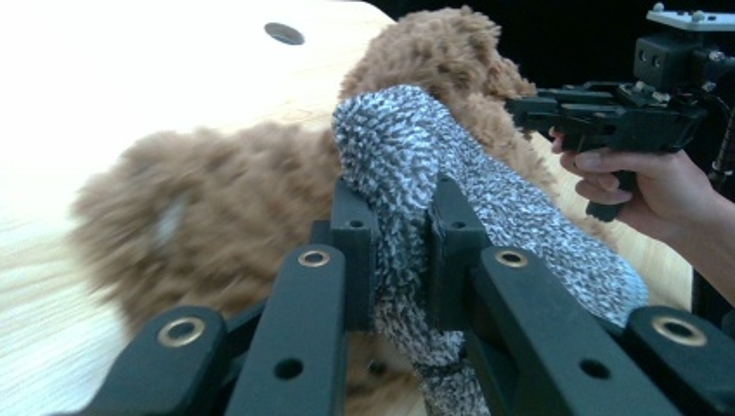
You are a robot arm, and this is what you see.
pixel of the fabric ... 408,215
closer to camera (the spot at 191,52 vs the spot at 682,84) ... The spot at 682,84
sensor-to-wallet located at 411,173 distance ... Wallet not visible
